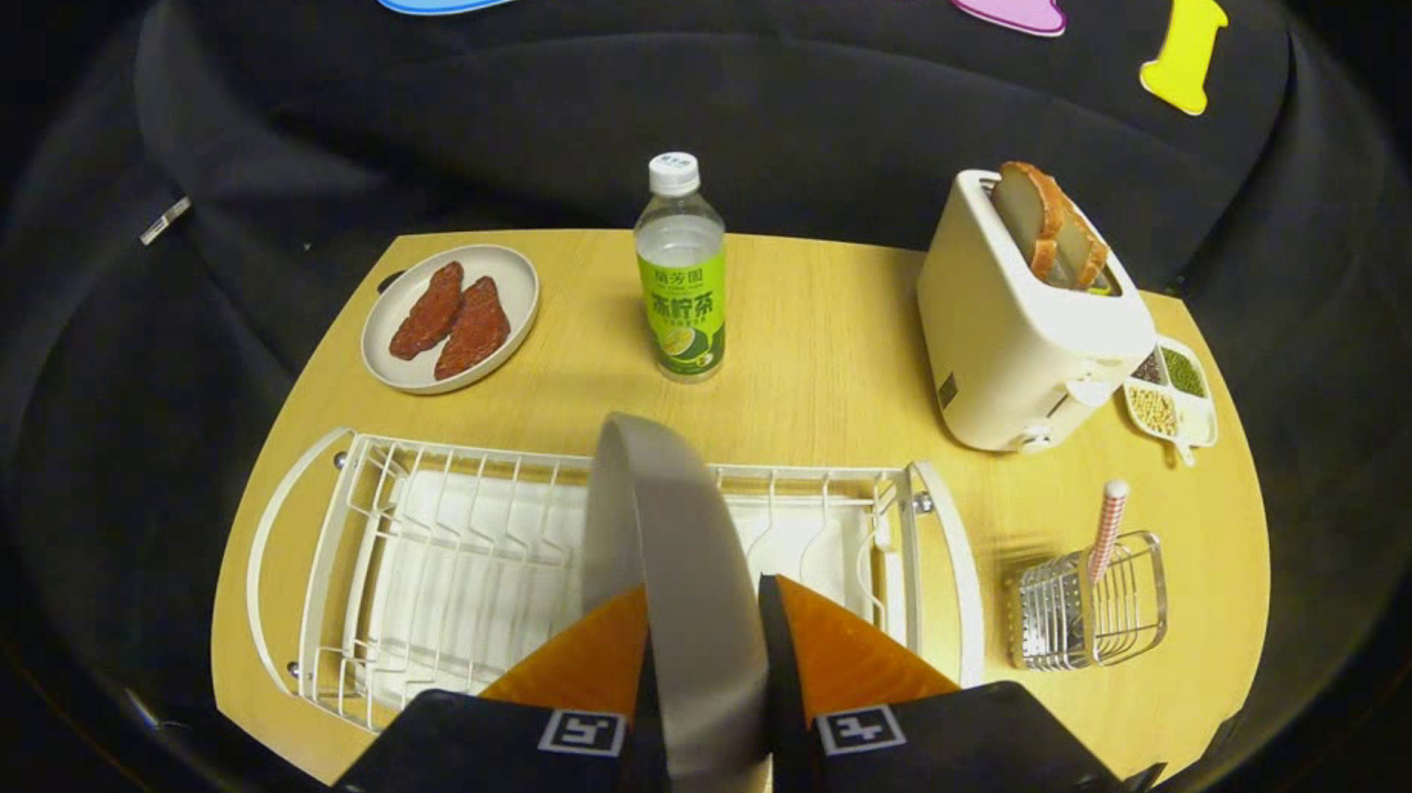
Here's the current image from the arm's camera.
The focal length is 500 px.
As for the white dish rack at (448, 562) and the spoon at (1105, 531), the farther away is the white dish rack.
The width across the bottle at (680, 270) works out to 6 cm.
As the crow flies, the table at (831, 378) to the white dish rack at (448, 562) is 36 cm.
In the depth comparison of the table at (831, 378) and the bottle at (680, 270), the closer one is the bottle.
